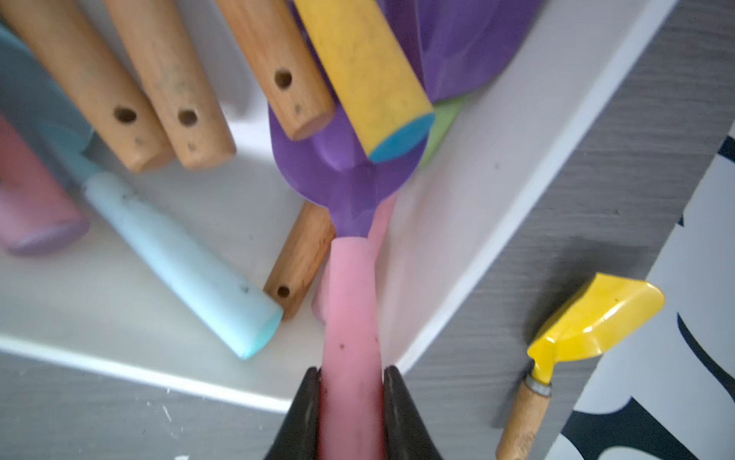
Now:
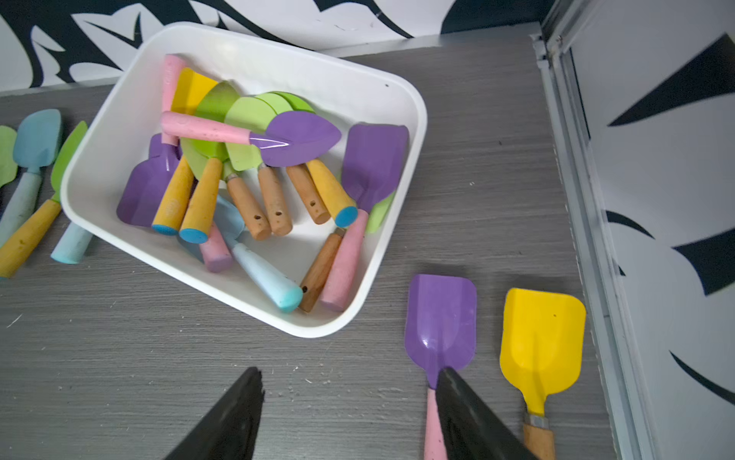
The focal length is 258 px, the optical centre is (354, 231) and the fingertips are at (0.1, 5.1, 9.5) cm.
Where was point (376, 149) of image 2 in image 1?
out of view
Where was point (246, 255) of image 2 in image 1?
[130, 222]
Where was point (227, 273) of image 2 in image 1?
[77, 251]
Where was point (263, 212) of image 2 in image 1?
[141, 100]
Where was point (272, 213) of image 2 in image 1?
[170, 115]
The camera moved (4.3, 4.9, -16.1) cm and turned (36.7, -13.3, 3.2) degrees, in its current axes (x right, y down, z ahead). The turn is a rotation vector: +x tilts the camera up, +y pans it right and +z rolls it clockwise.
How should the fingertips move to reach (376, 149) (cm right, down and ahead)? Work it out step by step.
Same point in image 1: out of view, so can't triangulate
Estimated depth: about 29.5 cm
Right of the camera: about 2.5 cm
Down from the camera: about -8.8 cm
From the fingertips = (right, down, depth) - fingertips = (2.5, -8.8, 29.5) - (0.1, 5.1, 9.5) = (2.4, -13.9, 20.0) cm
Between the fingers? no
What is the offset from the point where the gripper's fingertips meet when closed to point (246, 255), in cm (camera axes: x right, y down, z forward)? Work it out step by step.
Same point in image 1: (130, 222)
Lens distortion: small
Corrected for the turn = (130, 222) rotated by (-36.7, 13.3, -3.2) degrees = (191, 408)
Disparity in y = 408 - 255 = 153 px
Pixels from centre = 408 - 231 = 177 px
Depth = (focal length * move down - pixels from centre * move ahead) / disparity = (258 * 4.9 - 177 * (-16.1)) / 153 = (1264.2 - (-2849.7)) / 153 = 4113.9 / 153 = 26.9 cm
Right of the camera = (x - centre x) * depth / focal length = (246 - 354) * 26.9 / 258 = -11.3 cm
Down from the camera = (y - centre y) * depth / focal length = (255 - 231) * 26.9 / 258 = 2.5 cm
From the fingertips = (right, down, depth) - fingertips = (-11.3, 2.5, 26.9) - (0.1, 5.1, 9.5) = (-11.4, -2.6, 17.4) cm
Between the fingers? no
